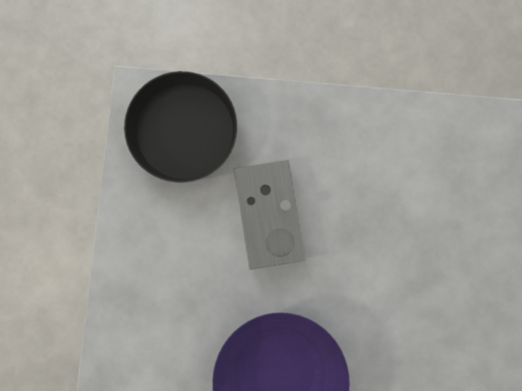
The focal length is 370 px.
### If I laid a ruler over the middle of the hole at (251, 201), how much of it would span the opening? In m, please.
About 0.01 m.

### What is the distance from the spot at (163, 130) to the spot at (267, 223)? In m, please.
About 0.17 m.

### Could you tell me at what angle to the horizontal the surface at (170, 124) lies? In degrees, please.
About 0°.

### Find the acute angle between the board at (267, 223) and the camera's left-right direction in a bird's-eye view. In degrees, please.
About 81°.

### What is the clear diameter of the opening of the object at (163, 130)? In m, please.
About 0.13 m.

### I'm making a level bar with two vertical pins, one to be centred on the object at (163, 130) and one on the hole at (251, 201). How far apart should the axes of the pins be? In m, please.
About 0.12 m.

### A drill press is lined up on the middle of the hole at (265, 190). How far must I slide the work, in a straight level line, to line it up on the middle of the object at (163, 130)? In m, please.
About 0.12 m.

